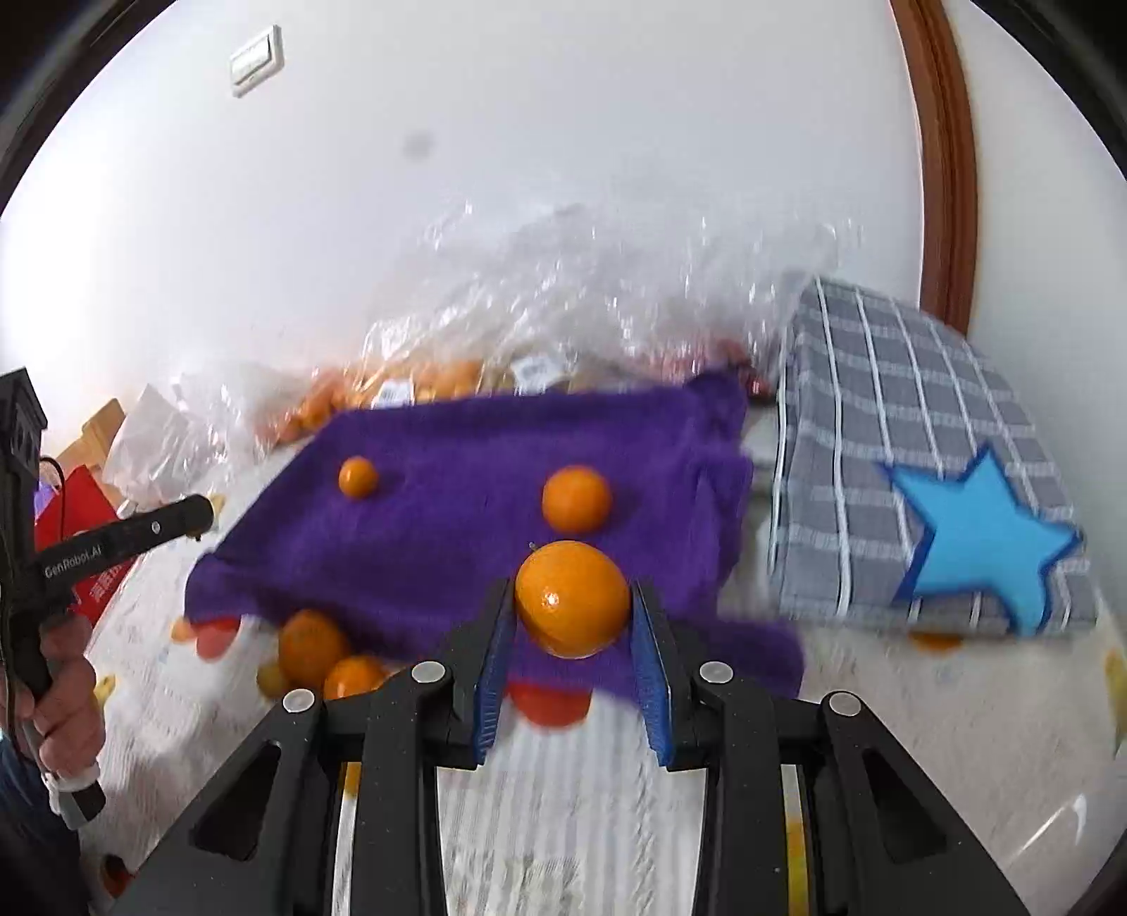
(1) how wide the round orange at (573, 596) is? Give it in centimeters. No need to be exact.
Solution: I'd say 3 cm.
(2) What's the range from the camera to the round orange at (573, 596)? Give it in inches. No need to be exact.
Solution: 4 in or so.
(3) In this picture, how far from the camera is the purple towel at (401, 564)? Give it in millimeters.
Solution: Somewhere near 255 mm.
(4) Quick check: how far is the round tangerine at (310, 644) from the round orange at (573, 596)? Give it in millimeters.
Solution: 160 mm
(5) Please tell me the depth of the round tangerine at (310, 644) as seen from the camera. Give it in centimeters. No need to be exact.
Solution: Maybe 18 cm.
